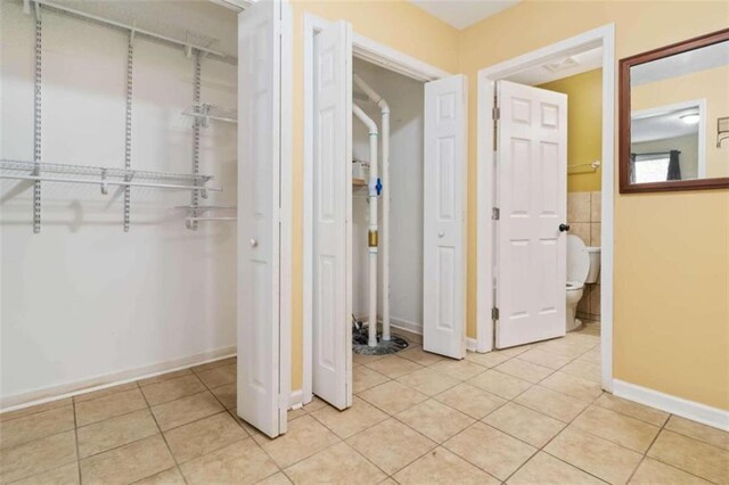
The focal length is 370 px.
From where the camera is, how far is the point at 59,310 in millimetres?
2119

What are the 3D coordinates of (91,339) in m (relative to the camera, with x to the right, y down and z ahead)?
(-1.65, 0.59, 2.22)

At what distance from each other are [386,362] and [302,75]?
1964 mm

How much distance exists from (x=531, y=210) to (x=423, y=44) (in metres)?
1.52

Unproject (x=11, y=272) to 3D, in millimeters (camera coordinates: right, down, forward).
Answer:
(-1908, 163, 1981)

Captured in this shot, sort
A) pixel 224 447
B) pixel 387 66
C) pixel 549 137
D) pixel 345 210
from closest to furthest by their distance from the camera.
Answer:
pixel 224 447 → pixel 345 210 → pixel 387 66 → pixel 549 137

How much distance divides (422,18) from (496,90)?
77 cm

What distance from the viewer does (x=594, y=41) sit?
86.8 inches

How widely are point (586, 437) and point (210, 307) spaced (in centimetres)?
242

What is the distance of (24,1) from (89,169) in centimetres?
89

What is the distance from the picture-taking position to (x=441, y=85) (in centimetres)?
277

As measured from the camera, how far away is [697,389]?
1.85 metres

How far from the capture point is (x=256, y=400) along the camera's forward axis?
5.73 feet

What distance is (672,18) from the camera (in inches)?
75.0

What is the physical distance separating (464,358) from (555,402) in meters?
0.75

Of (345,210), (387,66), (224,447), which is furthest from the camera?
(387,66)

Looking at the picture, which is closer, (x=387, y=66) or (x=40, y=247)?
(x=40, y=247)

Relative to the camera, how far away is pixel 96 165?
2.24m

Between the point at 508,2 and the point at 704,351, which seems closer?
the point at 704,351

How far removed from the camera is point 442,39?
9.23ft

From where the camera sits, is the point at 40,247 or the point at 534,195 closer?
the point at 40,247

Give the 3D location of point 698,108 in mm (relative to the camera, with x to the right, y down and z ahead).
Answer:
(1707, -683, 1869)

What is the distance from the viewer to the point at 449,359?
2713 mm
